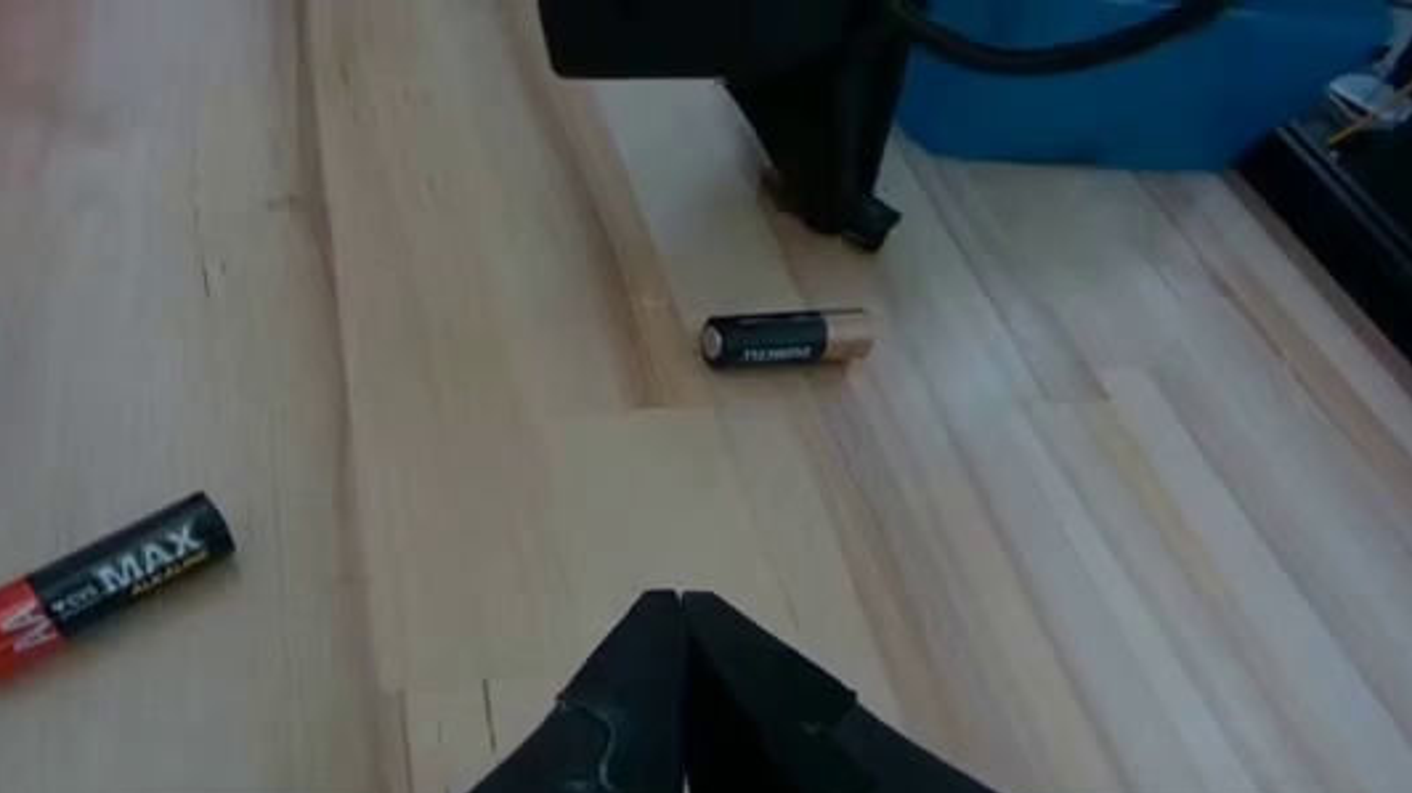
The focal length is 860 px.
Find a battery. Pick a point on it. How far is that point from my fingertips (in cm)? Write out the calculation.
Where the fingertips would meet: at (678, 630), depth ≈ 10.9 cm
Battery: at (30, 619), depth ≈ 15.0 cm
Forward = object depth - fingertip depth = 15.0 - 10.9 = 4.1 cm
Right of the fingertips ≈ -11.0 cm
Down from the fingertips ≈ 0.5 cm
Distance = √(forward² + right² + down²) = √(4.1² + (-11.0)² + 0.5²) = 11.7 cm
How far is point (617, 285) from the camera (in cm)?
24.6
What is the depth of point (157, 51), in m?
0.255
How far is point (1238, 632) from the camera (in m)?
0.229
